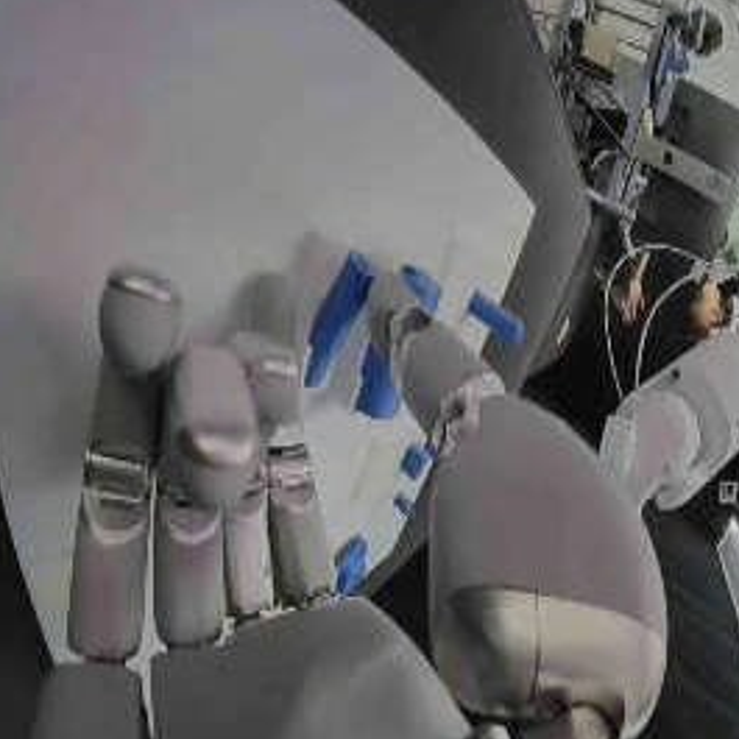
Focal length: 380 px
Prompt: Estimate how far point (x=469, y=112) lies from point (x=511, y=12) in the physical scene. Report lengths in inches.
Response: Best guess: 2.5in.

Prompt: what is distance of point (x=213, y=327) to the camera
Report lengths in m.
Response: Roughly 0.125m from the viewpoint.

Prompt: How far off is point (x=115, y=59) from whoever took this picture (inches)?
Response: Approximately 2.6in.

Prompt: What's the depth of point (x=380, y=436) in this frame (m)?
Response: Point (x=380, y=436) sits about 0.274m away.

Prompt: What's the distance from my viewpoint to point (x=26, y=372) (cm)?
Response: I'd say 7.7cm.

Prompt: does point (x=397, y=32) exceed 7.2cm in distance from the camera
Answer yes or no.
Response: Yes

